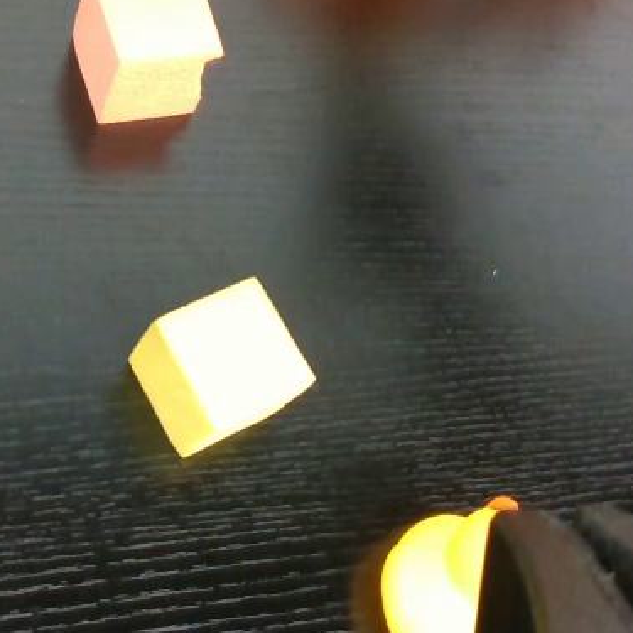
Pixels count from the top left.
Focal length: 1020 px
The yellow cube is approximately 5.0 centimetres in width.
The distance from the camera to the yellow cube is 29.6 centimetres.
